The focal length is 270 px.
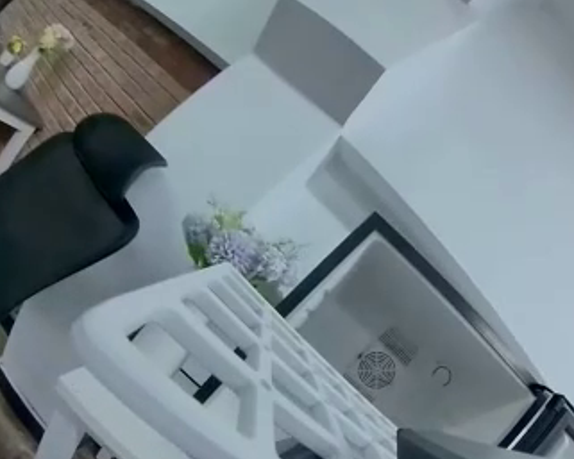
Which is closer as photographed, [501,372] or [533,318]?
[501,372]

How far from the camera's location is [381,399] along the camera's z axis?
46.0 cm

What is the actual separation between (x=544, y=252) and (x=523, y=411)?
0.71m

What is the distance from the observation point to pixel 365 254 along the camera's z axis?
1.309 feet

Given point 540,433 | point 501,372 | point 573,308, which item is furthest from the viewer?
point 573,308

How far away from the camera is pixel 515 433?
0.22m

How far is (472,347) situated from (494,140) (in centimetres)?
81.3

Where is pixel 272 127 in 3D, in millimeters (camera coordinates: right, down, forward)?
(-45, -283, 778)

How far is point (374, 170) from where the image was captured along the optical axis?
798 mm

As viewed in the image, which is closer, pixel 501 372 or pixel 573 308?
pixel 501 372

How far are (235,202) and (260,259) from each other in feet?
1.35

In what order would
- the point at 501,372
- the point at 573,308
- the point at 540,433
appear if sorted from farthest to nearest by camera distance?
the point at 573,308 > the point at 501,372 > the point at 540,433

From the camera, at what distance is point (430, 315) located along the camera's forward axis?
384 mm

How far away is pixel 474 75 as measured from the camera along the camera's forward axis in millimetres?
842

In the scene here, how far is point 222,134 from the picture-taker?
0.77 meters

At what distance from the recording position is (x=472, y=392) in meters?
0.37

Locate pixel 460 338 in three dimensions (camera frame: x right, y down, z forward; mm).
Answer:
(270, 164, 339)

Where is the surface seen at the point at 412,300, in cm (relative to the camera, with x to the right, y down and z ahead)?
(20.7, 11.4, 40.4)

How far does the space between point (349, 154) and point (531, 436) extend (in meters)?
0.84

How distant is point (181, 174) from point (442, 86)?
0.88 metres

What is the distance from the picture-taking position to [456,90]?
83.2 cm

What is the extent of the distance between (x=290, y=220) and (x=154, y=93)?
78.4 centimetres
